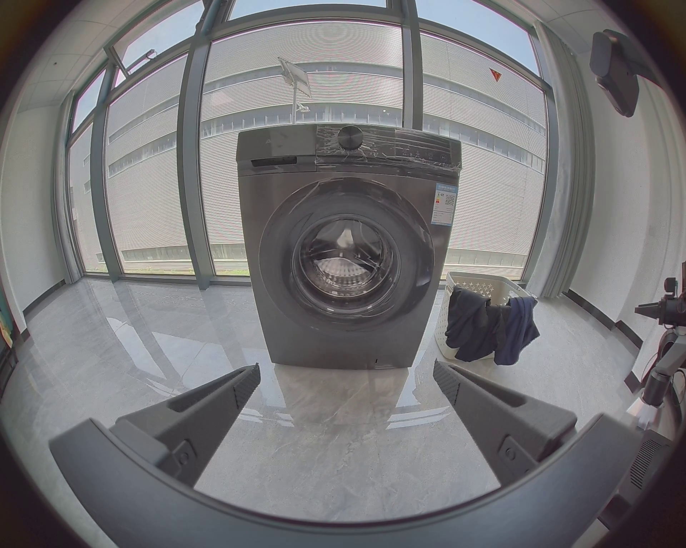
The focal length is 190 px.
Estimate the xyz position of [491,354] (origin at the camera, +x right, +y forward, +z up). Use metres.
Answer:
(0.738, 0.713, -0.402)

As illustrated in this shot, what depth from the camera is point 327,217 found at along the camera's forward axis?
1.507ft

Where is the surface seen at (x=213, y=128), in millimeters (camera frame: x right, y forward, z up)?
(-898, 926, 1020)

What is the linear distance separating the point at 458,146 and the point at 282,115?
110.2 centimetres

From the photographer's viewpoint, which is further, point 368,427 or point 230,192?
point 230,192

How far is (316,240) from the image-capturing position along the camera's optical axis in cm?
52.3

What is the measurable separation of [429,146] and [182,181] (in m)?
1.440

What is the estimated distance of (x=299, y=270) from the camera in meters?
0.540

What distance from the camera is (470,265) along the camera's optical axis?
1415mm

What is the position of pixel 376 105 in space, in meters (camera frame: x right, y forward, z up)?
(0.215, 0.895, 1.045)

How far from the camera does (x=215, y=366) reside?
67.6cm

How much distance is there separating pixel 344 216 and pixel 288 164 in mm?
191

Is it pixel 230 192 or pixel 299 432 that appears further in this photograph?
pixel 230 192

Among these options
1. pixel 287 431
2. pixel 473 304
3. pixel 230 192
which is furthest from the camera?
pixel 230 192

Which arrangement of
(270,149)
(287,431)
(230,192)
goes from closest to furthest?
(270,149), (287,431), (230,192)

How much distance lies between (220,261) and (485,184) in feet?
7.180

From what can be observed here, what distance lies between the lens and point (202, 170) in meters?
1.052

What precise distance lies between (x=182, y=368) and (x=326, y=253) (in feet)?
2.785

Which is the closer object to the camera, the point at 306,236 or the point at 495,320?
the point at 306,236

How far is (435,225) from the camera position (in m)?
0.467

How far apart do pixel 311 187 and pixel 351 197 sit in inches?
4.03

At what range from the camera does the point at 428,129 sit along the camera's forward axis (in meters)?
0.961

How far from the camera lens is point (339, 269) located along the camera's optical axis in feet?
1.823
